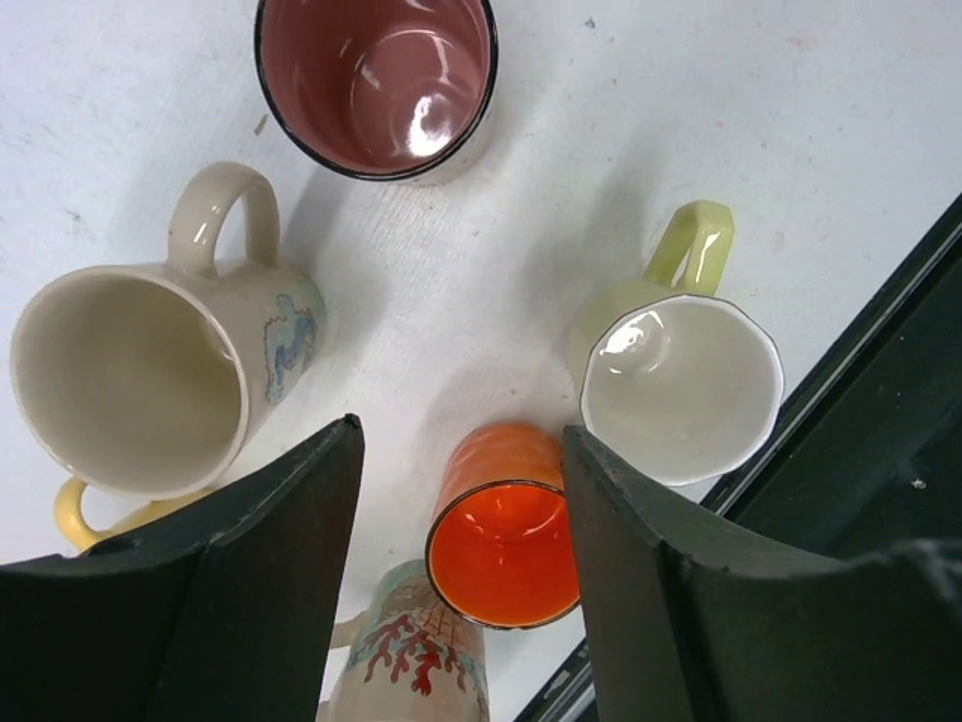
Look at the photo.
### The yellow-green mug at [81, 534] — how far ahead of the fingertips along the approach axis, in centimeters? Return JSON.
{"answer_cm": 3.5}

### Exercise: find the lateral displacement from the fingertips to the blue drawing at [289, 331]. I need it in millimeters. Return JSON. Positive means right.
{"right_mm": -84}

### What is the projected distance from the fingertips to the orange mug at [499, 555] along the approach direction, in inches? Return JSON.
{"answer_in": 2.1}

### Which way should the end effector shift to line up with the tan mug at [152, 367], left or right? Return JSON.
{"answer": "left"}

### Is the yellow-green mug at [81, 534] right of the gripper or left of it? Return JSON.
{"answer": "left"}

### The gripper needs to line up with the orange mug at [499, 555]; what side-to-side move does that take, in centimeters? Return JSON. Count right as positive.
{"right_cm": 1.7}

